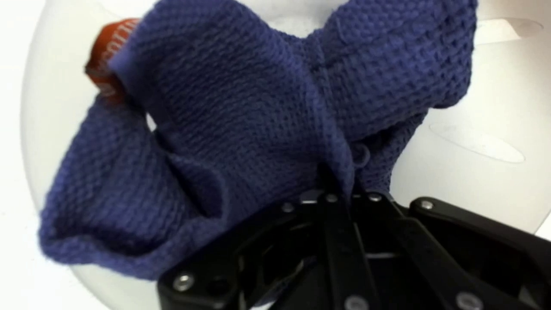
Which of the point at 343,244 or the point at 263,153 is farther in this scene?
the point at 263,153

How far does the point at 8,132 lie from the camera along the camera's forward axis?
169 millimetres

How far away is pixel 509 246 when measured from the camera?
0.098 metres

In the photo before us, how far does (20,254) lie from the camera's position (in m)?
0.202

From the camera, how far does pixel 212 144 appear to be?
0.468ft

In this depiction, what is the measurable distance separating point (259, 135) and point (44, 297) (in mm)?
202

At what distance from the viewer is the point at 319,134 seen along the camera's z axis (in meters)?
0.136

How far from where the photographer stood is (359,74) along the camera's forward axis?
13.0 cm

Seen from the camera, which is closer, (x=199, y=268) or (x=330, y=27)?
(x=199, y=268)

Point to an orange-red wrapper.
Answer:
(107, 56)

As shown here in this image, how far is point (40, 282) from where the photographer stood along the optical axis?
0.703ft

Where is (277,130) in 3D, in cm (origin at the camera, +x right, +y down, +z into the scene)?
(0.0, -1.2, 14.2)

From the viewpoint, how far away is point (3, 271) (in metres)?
0.205

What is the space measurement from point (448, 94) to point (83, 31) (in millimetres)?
172

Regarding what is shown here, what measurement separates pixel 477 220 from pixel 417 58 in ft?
0.211

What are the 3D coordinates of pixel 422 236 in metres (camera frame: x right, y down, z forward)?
(0.045, 0.025, 0.097)

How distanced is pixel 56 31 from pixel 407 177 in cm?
21.6

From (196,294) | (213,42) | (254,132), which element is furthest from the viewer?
(254,132)

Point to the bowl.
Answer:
(465,181)

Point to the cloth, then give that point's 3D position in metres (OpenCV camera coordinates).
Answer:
(240,99), at (-0.016, -0.024, 0.136)
